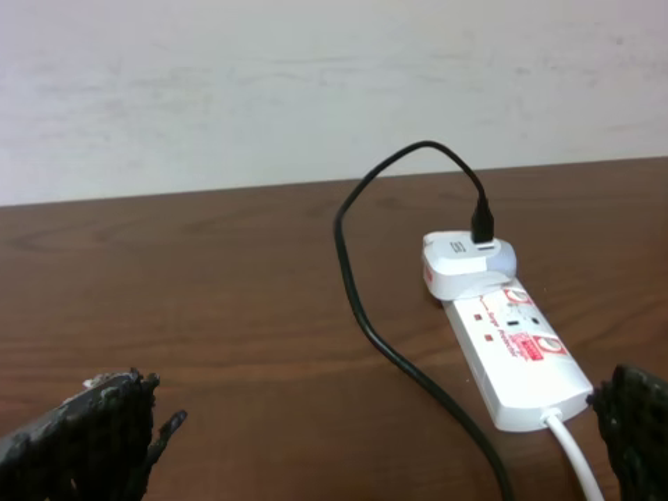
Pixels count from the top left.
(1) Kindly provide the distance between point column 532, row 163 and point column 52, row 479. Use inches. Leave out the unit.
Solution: 26.2
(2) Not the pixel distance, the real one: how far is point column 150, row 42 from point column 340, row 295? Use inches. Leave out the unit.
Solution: 14.7
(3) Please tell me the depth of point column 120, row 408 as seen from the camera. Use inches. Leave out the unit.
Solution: 3.4
